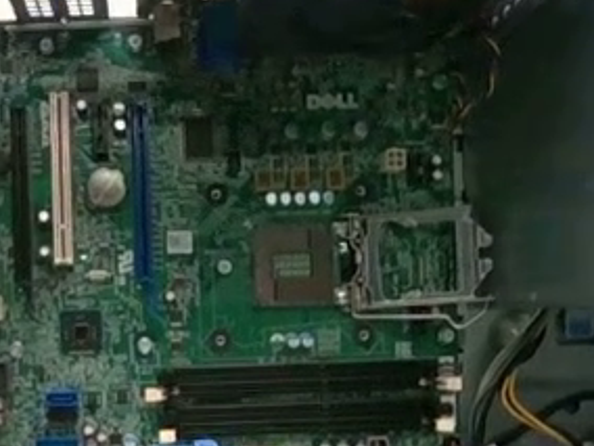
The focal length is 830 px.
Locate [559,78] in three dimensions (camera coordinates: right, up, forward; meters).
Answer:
(0.105, 0.057, 0.367)

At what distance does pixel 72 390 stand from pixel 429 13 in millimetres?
237

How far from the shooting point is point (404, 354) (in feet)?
1.44

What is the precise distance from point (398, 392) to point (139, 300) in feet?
0.47

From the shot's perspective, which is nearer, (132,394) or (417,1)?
(417,1)

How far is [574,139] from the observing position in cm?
35.5

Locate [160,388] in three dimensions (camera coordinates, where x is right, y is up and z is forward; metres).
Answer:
(-0.069, -0.083, 0.408)

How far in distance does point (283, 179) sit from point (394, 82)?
76mm

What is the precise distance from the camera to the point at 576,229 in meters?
0.35

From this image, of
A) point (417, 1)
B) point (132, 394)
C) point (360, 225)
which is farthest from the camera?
point (360, 225)

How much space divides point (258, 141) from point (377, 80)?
0.07 meters

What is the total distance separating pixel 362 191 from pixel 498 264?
0.250ft

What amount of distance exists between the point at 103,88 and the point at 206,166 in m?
0.07

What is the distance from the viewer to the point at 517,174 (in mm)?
403

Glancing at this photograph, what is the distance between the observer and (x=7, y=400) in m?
0.39

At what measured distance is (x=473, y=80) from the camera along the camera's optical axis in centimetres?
45.0

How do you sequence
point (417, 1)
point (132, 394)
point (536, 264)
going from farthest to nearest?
point (132, 394) > point (536, 264) > point (417, 1)

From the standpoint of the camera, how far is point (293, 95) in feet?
1.45

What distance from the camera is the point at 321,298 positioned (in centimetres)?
43.1

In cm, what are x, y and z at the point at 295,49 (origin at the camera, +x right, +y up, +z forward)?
(-0.2, 7.9, 40.0)

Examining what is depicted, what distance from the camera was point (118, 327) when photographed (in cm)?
41.2

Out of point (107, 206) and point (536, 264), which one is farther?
point (107, 206)
